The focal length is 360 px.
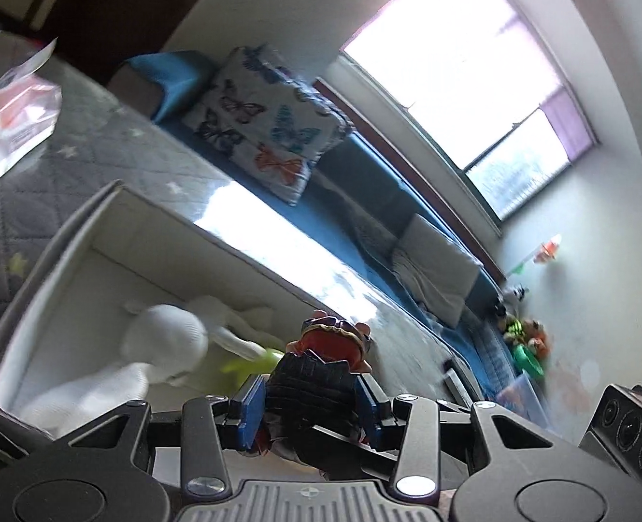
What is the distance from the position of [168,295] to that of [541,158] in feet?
11.056

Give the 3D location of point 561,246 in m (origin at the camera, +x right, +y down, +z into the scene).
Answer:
(1.877, -0.157, 2.361)

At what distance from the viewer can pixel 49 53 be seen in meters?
0.221

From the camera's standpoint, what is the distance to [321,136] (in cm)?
155.1

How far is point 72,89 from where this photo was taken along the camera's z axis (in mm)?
368

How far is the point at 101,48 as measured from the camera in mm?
1542

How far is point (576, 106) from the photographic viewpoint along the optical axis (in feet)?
7.640

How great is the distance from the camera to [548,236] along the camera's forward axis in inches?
99.22

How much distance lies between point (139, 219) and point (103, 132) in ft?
0.733

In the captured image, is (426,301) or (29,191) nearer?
(29,191)

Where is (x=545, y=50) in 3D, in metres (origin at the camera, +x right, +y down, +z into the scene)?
(1.822, -1.771, 2.140)

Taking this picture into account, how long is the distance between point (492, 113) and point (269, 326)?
294.1 centimetres

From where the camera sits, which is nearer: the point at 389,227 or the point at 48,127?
the point at 48,127

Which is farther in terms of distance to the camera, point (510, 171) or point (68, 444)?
point (510, 171)

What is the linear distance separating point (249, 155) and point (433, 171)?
1654mm

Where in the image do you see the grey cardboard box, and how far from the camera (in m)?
(67, 238), 0.162 m

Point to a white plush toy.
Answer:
[164,344]

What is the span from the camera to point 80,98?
1.221 ft

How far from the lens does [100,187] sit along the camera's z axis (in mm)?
308
